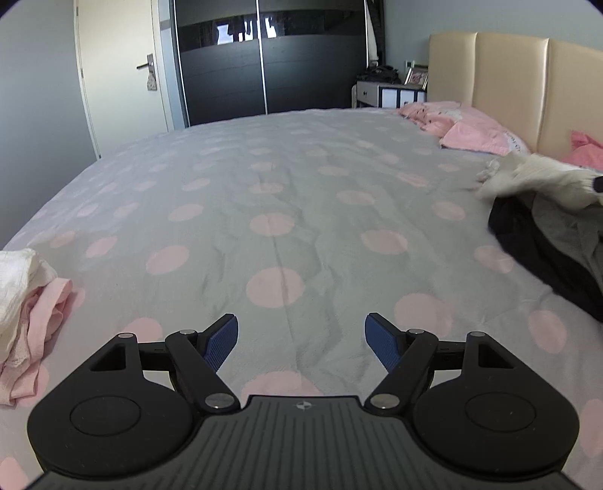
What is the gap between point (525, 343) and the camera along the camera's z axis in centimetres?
23.9

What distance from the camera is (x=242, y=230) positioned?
17.90 inches

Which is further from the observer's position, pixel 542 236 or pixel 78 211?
pixel 78 211

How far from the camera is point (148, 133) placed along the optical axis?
2.05m

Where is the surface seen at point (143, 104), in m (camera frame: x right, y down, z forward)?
(-1.367, -1.272, 1.880)

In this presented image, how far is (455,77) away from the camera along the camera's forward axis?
3.762 ft

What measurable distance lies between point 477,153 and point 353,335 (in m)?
0.86

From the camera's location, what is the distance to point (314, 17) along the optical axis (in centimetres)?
171.6

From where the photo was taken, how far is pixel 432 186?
57.2 centimetres

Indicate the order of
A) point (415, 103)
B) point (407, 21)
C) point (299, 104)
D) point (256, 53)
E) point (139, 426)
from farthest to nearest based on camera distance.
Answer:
1. point (299, 104)
2. point (256, 53)
3. point (407, 21)
4. point (415, 103)
5. point (139, 426)

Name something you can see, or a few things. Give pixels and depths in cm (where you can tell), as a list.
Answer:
- door (120, 75): 165.6 cm
- bedside table (387, 92): 151.0 cm
- dark sliding wardrobe (263, 68): 194.5 cm
- cream padded headboard (527, 82)
- spotted bedspread (271, 226): 46.0 cm

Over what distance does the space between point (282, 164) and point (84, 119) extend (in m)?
2.38

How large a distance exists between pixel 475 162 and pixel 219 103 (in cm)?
208.2

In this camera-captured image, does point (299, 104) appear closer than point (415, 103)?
No

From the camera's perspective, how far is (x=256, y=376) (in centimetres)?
24.6

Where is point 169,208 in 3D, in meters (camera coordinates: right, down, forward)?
(-0.282, -0.094, 0.541)

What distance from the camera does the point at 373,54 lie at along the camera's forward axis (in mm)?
1945

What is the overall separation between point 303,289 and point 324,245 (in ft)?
0.32
